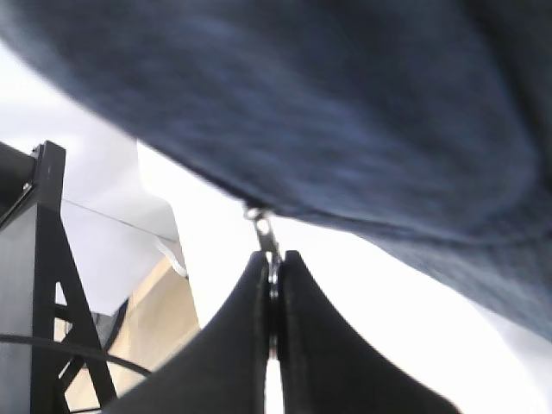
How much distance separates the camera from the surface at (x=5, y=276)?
about 0.455 m

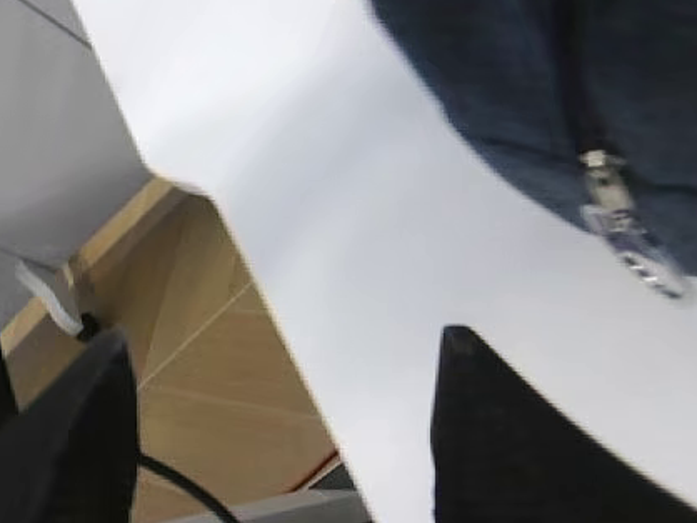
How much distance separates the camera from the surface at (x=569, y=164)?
about 0.170 m

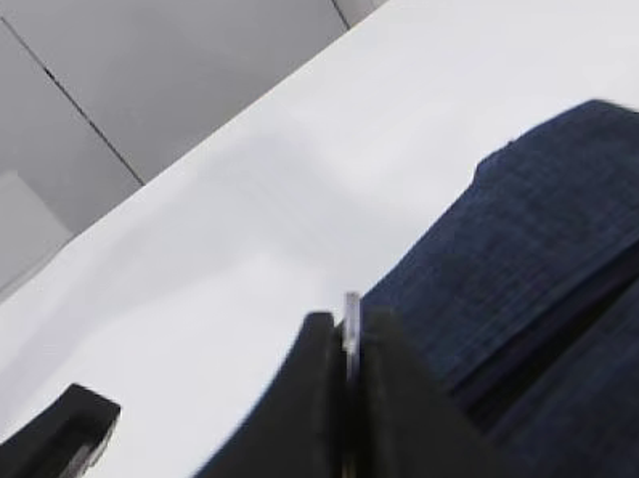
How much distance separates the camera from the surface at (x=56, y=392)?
about 0.611 m

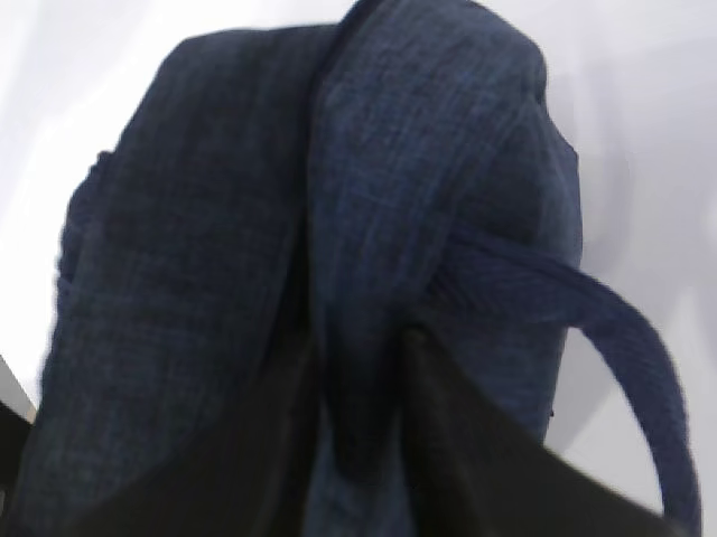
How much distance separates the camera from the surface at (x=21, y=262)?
about 0.502 m

